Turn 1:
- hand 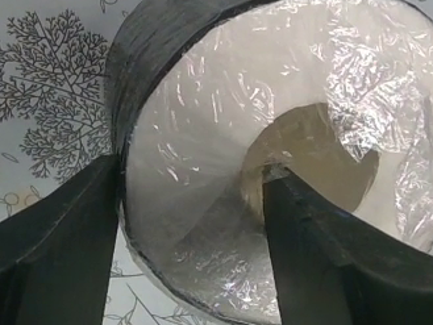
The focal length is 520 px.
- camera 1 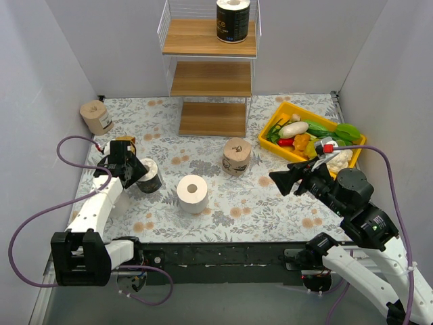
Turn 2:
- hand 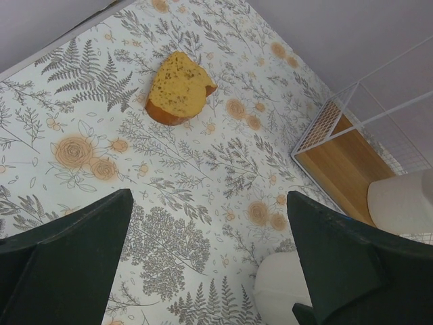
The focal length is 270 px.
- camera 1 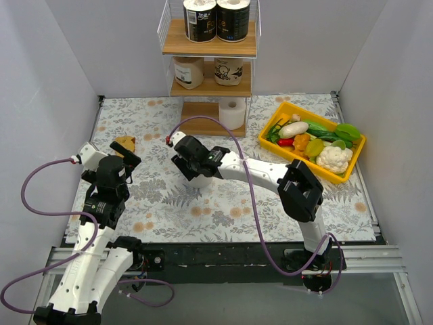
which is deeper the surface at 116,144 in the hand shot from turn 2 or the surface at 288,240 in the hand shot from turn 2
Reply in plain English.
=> The surface at 288,240 in the hand shot from turn 2 is the more distant one.
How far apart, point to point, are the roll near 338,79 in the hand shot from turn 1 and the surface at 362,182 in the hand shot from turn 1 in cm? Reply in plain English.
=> I'd say 2.9 centimetres.
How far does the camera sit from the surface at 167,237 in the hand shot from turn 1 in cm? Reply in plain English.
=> Looks like 13.5 centimetres.
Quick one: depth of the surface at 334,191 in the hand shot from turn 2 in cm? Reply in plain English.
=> Roughly 49.6 centimetres.
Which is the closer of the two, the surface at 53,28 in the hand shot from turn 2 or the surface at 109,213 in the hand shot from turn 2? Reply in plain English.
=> The surface at 109,213 in the hand shot from turn 2, by the look of it.
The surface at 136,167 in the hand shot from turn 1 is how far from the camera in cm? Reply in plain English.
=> I'd say 12.9 centimetres.
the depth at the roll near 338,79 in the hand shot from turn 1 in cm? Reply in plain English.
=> Around 13.1 centimetres.
